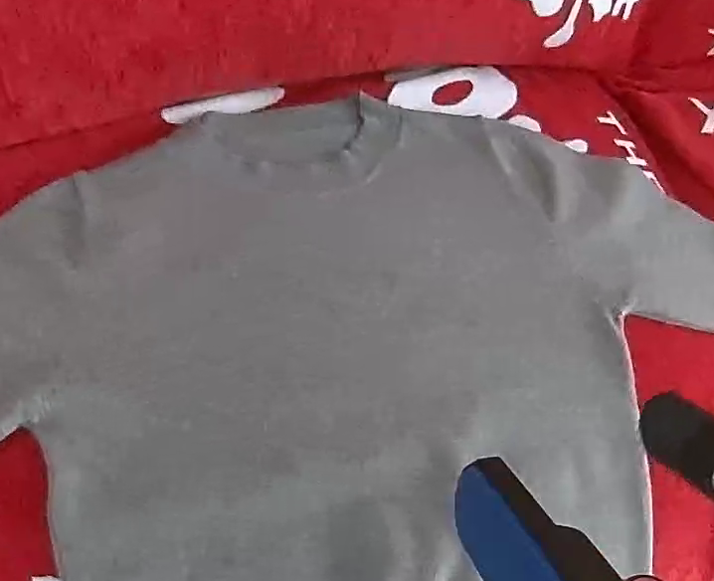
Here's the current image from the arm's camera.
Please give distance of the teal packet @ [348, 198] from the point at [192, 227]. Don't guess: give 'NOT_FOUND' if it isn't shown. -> NOT_FOUND
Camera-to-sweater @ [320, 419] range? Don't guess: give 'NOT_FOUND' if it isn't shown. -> 36.1 centimetres
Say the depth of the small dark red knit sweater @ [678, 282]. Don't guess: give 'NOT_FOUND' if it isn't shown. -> NOT_FOUND
